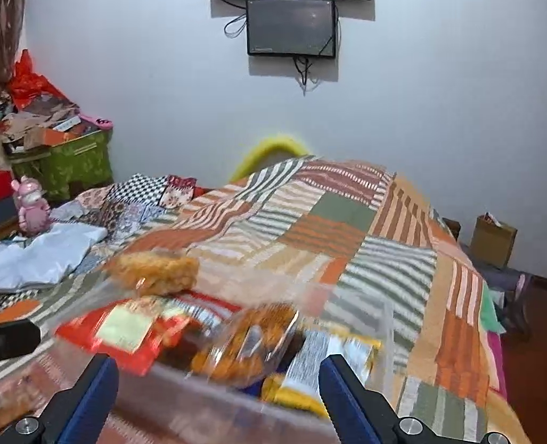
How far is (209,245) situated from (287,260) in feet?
0.366

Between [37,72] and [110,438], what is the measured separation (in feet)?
7.625

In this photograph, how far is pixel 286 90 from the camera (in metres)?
1.485

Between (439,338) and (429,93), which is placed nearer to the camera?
(439,338)

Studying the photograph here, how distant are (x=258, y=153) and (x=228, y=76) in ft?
1.369

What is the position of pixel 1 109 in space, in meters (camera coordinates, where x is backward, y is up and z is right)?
(-1.397, 0.776, -1.554)

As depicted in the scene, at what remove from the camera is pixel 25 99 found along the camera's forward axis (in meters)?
1.522

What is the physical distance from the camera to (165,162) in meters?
1.754

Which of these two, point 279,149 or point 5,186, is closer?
point 5,186

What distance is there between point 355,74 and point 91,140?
1.376 meters

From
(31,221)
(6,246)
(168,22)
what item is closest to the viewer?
(6,246)

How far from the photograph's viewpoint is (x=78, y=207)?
105.1cm

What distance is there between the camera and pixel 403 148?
1.477 m

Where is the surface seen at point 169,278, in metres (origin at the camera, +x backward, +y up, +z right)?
(-0.278, -0.050, -0.092)

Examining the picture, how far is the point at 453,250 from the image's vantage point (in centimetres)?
53.5

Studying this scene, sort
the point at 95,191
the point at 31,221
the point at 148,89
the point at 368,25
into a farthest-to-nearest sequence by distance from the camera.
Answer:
the point at 148,89, the point at 368,25, the point at 95,191, the point at 31,221

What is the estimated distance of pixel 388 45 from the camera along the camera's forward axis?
4.243ft

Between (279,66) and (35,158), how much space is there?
4.138 feet

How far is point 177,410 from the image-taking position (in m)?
0.189

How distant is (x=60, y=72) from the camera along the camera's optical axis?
1.599 metres

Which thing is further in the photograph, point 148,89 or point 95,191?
point 148,89

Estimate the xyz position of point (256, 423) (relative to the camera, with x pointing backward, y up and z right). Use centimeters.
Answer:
(-16.8, -11.7, -0.6)

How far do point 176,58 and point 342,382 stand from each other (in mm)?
1739
